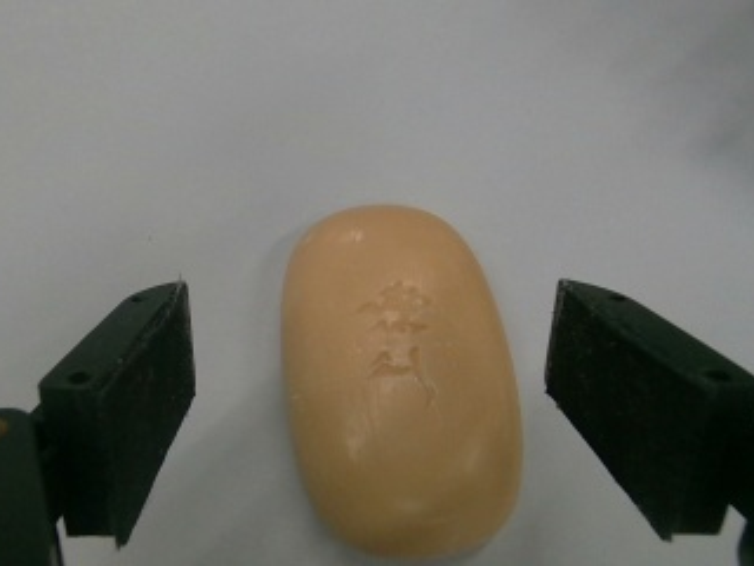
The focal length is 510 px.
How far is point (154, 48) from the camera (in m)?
0.204
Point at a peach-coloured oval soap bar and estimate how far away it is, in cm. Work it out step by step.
Position in the image: (399, 378)
Opposite edges: (287, 399), (511, 364)
Apparent size = sqrt((511 - 287)^2 + (399 - 364)^2) = 227 px
Physical size ≈ 5.6 cm
Distance from the camera = focal length * physical size / apparent size = 510 * 5.6 / 227 = 12.6 cm
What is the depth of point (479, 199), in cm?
17.3
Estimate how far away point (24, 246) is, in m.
0.164
